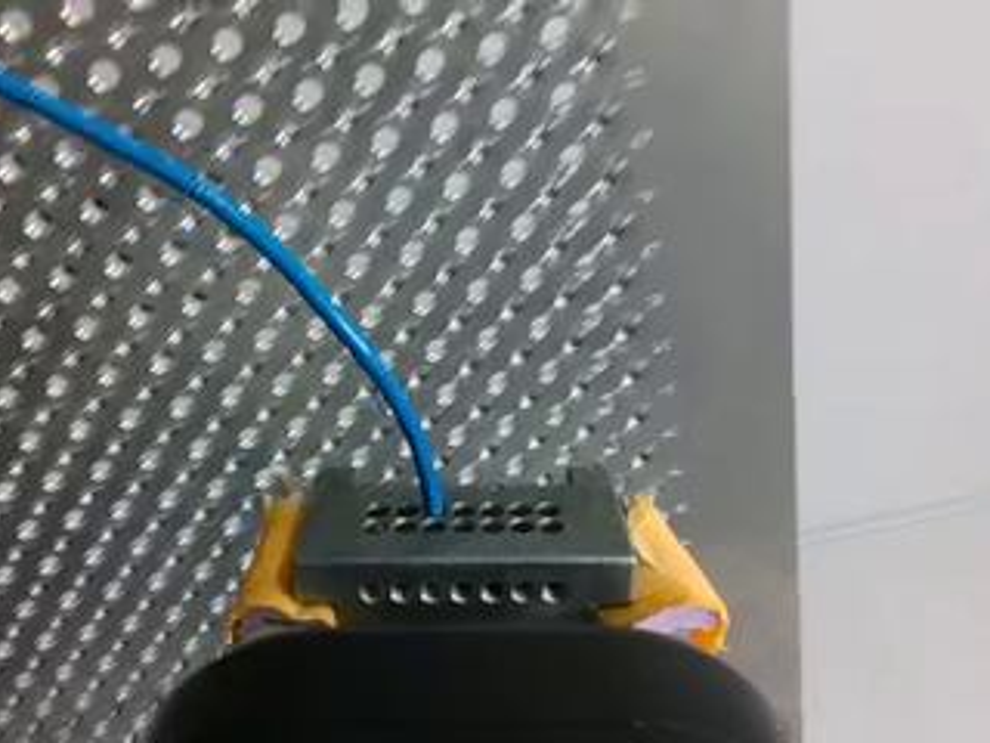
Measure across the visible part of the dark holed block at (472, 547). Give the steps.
True size ≈ 4.0 cm
Edge pixels: (295, 547), (629, 547)
Size in the image = 629 − 295 = 334 px
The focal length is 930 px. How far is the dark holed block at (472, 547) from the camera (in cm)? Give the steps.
Depth = focal length × true size / size in the image = 930 × 4.0 / 334 = 11.1 cm
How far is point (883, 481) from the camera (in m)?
1.201
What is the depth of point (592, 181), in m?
0.317
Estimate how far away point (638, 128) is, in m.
0.309
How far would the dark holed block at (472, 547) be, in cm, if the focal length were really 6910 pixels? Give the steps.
Depth = focal length × true size / size in the image = 6910 × 4.0 / 334 = 82.8 cm
